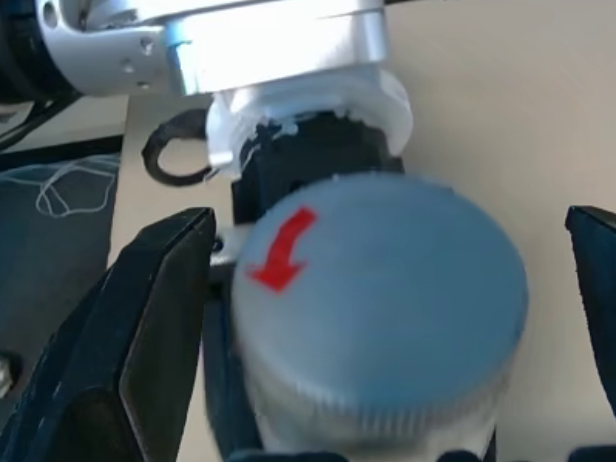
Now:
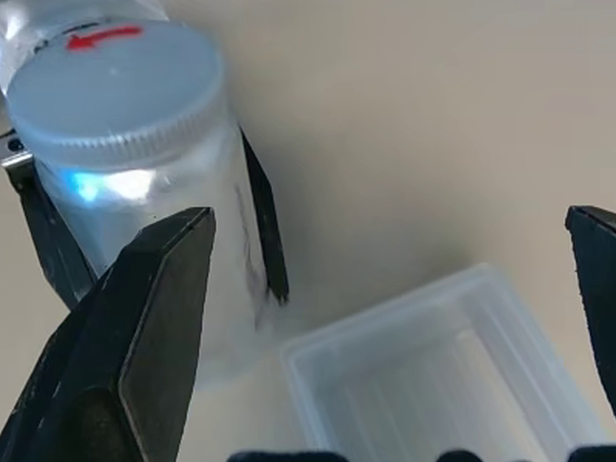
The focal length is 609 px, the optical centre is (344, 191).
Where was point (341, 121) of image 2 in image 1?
[530, 214]
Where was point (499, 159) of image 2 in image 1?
out of view
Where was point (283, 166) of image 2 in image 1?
hidden
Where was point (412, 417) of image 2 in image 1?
out of view
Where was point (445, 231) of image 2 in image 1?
out of view
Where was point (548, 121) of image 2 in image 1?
out of view
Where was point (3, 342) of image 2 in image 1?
hidden
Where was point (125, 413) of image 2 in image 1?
on the gripper
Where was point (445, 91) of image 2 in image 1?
out of view
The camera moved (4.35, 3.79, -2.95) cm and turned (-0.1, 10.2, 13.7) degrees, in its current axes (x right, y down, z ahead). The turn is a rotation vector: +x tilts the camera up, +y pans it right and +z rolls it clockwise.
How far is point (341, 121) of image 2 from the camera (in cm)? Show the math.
In image 1: (530, 214)
Lens distortion: small
With the camera's turn undone = (530, 214) rotated by (0.1, -10.2, -13.7) degrees = (417, 182)
Parallax in x = 417 - 341 = 76 px
Pixels from centre = 417 - 344 = 73 px
Depth = (focal length × move right - pixels from centre × move ahead) / parallax = (609 × 4.35 - 73 × (-2.95)) / 76 = (2649.15 - (-215.35)) / 76 = 2864.5 / 76 = 37.7 cm
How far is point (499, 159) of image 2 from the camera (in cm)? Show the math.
In image 1: out of view, so can't triangulate
Estimated depth ≈ 34.8 cm
